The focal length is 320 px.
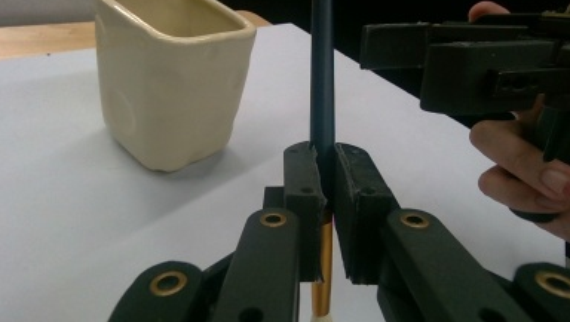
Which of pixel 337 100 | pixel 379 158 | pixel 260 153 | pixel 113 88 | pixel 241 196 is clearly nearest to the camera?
pixel 113 88

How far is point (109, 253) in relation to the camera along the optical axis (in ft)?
0.626

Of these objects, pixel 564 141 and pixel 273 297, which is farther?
pixel 564 141

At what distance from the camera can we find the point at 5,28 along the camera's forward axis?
35.7cm

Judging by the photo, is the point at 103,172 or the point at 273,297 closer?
the point at 273,297

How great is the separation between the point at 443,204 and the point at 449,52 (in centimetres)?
23.3

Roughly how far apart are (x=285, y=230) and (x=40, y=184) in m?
0.211

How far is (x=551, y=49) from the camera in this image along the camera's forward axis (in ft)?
0.418

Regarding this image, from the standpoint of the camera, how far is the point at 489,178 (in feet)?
0.635

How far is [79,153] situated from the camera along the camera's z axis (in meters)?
0.238

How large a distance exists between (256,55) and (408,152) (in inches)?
9.46

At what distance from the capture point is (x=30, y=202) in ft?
0.655

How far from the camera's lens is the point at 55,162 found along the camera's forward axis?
0.741 feet

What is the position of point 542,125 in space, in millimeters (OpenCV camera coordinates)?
(142, -20, 174)

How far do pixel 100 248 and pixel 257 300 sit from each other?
0.175 meters

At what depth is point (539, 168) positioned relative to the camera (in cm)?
16.1

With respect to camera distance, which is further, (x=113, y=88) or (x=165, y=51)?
(x=113, y=88)

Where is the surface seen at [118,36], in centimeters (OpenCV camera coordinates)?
(-9.8, -7.4, 19.2)

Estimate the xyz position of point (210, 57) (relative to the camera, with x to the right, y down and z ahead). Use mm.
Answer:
(-45, -63, 196)

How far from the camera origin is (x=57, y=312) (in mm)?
161

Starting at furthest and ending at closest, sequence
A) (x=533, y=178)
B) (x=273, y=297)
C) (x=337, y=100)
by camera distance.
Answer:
1. (x=337, y=100)
2. (x=533, y=178)
3. (x=273, y=297)

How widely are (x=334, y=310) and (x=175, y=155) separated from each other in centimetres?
15.2

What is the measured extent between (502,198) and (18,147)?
0.319 m
